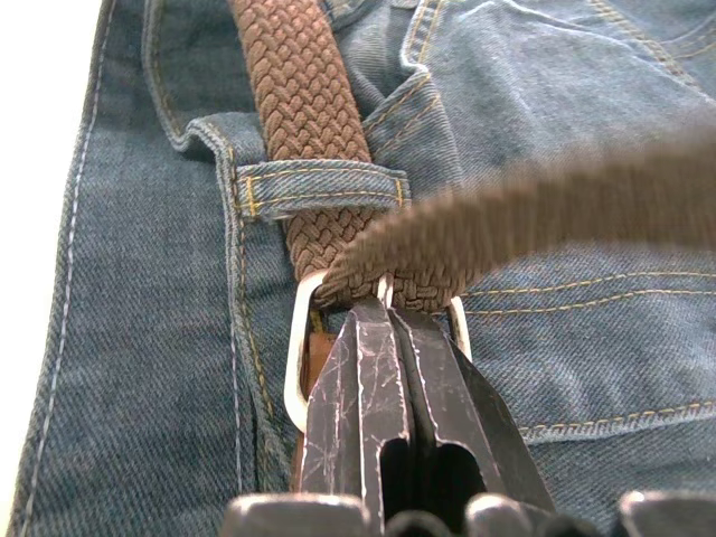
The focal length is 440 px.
From the viewpoint of this photo, the buckle near (x=298, y=356) is 10.0 cm away.
From the viewpoint of this photo, the belt near (x=305, y=107) is 12.7 cm away.
From the viewpoint of this photo, the point at (x=41, y=244) is 12.1 cm away.
From the viewpoint of this photo, the point at (x=316, y=67) is 13.3 cm away.
From the viewpoint of this photo, the point at (x=357, y=416) is 6.1 cm away.
From the viewpoint of this photo, the point at (x=380, y=244) is 9.0 cm away.
